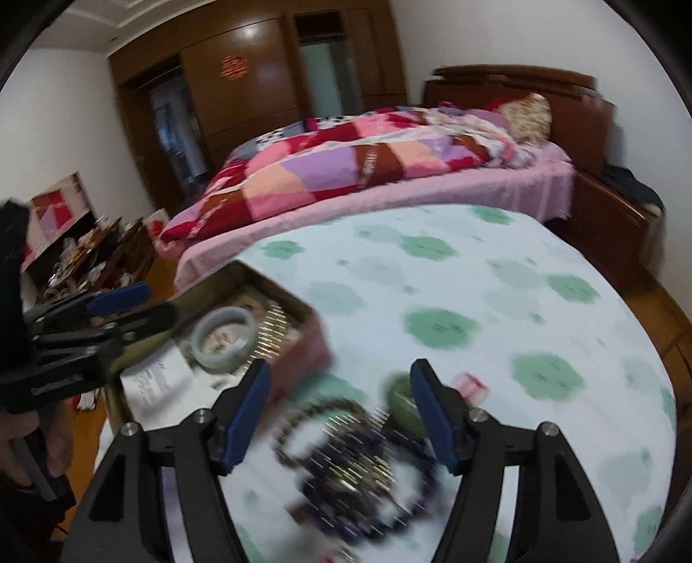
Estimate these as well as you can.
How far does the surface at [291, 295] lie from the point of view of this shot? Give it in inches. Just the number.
8.9

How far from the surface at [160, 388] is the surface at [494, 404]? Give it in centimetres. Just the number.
29.9

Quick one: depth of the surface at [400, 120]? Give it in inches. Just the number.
44.1

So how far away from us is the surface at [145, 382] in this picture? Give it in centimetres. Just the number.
21.4

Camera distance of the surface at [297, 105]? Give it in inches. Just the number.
100.6

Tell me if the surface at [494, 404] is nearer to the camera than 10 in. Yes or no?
yes

